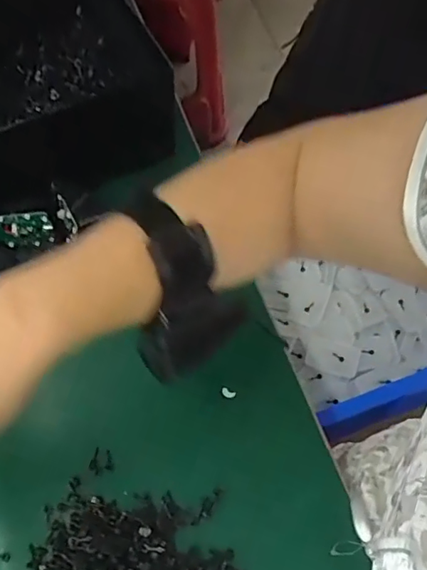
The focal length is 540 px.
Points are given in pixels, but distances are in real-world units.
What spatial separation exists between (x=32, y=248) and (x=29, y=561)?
0.258 meters

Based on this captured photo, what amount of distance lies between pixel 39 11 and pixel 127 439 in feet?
1.358

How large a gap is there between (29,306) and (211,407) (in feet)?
0.744

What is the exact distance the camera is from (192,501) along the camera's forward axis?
43.6cm

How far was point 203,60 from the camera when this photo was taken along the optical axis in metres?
1.373

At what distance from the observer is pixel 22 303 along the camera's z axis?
27.4 cm

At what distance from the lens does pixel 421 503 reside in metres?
0.225

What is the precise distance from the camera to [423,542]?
8.21 inches

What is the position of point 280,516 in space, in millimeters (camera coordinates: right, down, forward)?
(57, 198, 428)

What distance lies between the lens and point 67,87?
54.2cm

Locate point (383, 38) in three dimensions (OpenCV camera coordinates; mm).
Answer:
(254, -352, 933)

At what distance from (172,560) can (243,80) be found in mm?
1421

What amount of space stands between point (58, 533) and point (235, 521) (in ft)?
0.507

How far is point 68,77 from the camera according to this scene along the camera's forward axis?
1.796ft

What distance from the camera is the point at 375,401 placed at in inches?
23.52

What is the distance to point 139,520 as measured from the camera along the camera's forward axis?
0.347 m

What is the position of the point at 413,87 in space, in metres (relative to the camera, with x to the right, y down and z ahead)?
(0.314, -0.293, 0.961)

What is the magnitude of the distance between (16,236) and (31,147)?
0.070 metres
